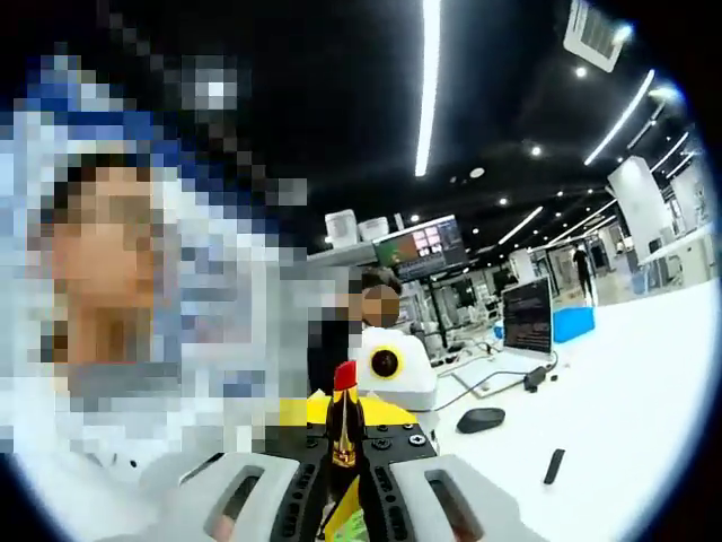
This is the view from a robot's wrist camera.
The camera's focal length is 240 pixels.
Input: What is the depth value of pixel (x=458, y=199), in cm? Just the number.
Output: 352.7
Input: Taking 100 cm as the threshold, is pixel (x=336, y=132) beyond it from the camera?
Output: yep
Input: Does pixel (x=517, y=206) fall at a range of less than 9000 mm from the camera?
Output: yep
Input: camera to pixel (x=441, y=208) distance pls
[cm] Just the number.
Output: 373.3
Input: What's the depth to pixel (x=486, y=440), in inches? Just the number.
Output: 11.9
